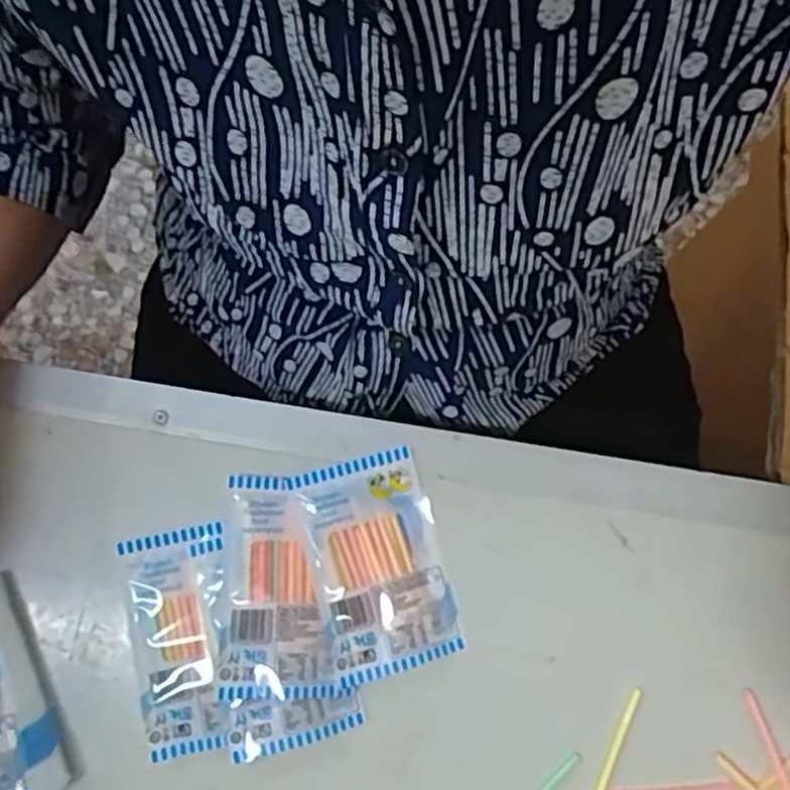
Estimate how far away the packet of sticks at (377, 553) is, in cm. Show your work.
Endpoints: (348, 460), (404, 670)
Actual span ≈ 10.8 cm
Apparent span = √((404 − 348)² + (670 − 460)²) = 217 px
Focal length ≈ 760 px
Depth = focal length × actual span ÷ apparent span = 760 × 10.8 ÷ 217 = 37.8 cm
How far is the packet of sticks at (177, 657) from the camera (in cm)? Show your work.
Endpoints: (168, 530), (202, 752)
Actual span ≈ 10.9 cm
Apparent span = √((202 − 168)² + (752 − 530)²) = 225 px
Depth = focal length × actual span ÷ apparent span = 760 × 10.9 ÷ 225 = 36.8 cm
